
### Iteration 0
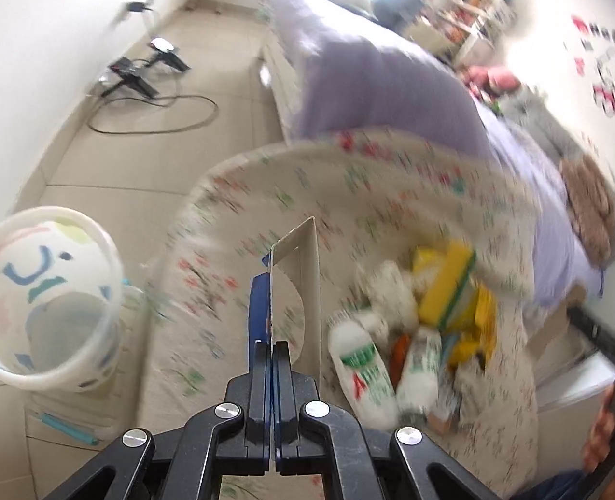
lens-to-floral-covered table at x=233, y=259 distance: 279 mm
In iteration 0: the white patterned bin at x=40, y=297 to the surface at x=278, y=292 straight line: 347 mm
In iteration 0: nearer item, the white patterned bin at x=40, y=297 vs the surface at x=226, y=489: the surface at x=226, y=489

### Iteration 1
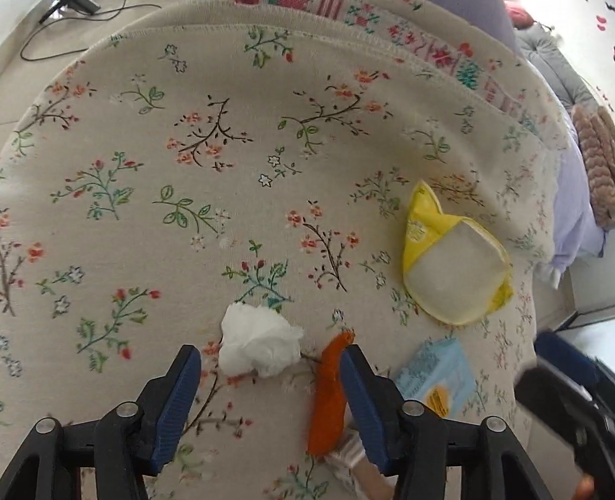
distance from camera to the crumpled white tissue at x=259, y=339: 143 mm
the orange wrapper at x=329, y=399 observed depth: 156 mm
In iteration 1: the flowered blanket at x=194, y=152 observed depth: 176 mm
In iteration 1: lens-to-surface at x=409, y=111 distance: 178 mm
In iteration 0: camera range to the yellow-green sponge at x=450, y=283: 277 mm
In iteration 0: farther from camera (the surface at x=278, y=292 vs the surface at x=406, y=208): the surface at x=406, y=208
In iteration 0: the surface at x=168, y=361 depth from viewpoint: 202 mm
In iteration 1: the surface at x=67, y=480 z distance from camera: 38 mm
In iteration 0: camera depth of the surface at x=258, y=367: 98 mm
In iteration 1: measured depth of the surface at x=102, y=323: 123 mm
